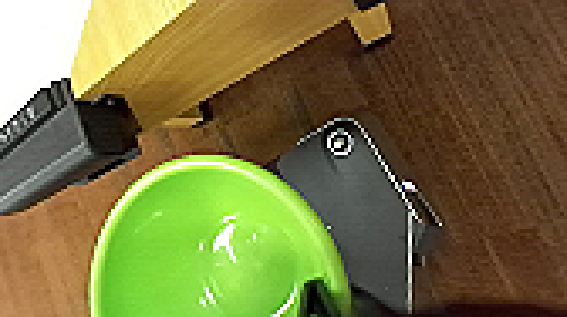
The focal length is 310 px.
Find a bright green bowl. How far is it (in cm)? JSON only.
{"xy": [210, 244], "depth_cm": 17.8}
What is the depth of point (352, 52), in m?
0.916
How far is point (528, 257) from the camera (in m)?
0.774
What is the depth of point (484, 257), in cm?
81.6
